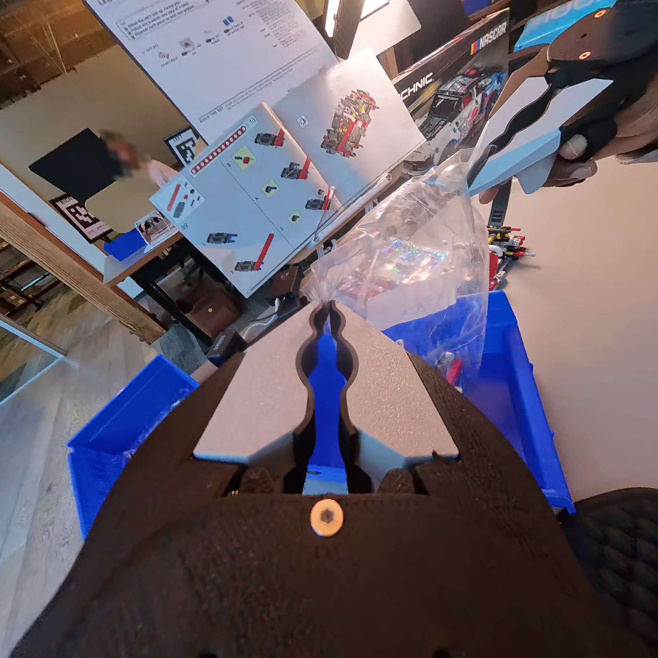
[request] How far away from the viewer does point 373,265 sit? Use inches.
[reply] approximately 6.1 in
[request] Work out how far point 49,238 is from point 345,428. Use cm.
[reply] approximately 262.7 cm
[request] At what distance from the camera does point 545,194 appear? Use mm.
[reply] approximately 552 mm
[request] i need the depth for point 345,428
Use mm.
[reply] approximately 73 mm
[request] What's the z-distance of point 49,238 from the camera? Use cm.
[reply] approximately 182.8 cm
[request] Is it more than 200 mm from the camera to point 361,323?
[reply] no
